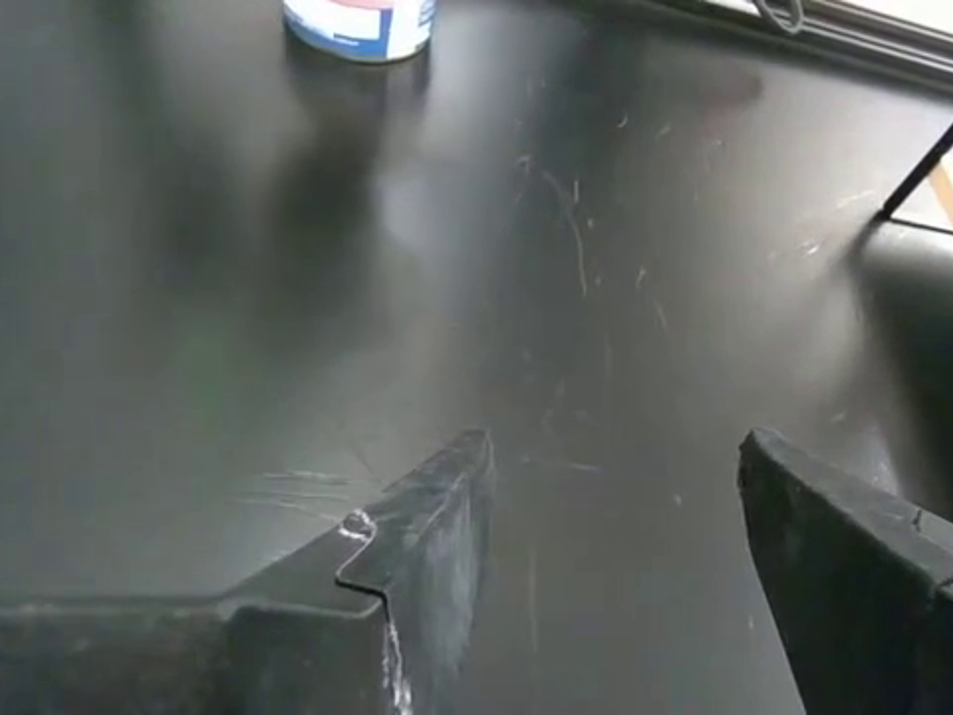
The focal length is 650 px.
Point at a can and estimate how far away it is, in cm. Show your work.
Position in the image: (370, 30)
Opposite edges: (294, 31), (429, 31)
Size in pixels = 429 - 294 = 135 px
Actual size: about 7.0 cm
Depth = focal length * actual size / size in pixels = 650 * 7.0 / 135 = 33.7 cm
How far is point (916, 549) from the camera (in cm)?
6.5
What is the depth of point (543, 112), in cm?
35.9
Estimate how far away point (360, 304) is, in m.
0.25
